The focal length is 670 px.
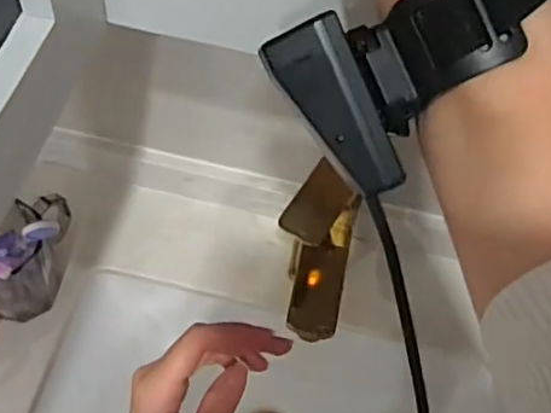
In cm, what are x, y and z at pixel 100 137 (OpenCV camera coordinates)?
(-17.6, -7.0, 67.1)

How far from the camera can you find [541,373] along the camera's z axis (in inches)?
7.90

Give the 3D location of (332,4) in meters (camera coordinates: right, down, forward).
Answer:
(0.028, -0.100, 0.332)

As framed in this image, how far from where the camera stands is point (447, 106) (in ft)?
0.775

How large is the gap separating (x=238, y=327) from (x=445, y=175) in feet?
0.499

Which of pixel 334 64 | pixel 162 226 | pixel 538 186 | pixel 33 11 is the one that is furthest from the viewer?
pixel 162 226

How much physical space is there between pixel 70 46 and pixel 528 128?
0.718 ft

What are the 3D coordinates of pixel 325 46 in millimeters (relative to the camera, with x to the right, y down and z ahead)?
(18, -58, 244)

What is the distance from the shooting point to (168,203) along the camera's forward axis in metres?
0.724

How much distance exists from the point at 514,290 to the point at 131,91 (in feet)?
1.557

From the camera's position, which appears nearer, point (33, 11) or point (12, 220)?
point (33, 11)

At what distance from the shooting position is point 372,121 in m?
0.250

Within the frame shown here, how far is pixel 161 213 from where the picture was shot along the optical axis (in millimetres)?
717

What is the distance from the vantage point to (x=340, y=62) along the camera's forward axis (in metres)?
0.245

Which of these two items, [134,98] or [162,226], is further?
[162,226]

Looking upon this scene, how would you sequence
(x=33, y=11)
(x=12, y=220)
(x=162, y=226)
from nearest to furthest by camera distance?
(x=33, y=11), (x=12, y=220), (x=162, y=226)

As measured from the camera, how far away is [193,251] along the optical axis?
2.280 feet

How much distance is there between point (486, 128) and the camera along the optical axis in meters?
0.222

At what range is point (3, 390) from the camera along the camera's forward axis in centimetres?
60.0

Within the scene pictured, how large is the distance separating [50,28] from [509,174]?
21.0 centimetres

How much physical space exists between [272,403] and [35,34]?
56.2cm

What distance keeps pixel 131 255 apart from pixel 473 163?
1.681 feet

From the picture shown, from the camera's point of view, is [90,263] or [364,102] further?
[90,263]
